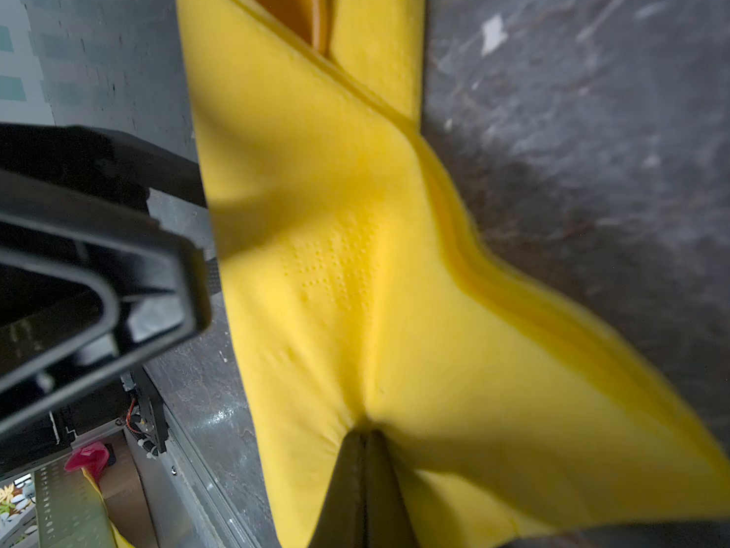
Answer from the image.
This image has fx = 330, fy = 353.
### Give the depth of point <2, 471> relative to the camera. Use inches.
Roughly 11.3 inches

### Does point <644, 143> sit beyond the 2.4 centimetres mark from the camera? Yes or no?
Yes

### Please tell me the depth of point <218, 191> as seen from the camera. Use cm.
Roughly 9.4 centimetres

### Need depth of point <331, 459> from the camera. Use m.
Roughly 0.100 metres

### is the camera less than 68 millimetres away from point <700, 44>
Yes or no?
Yes

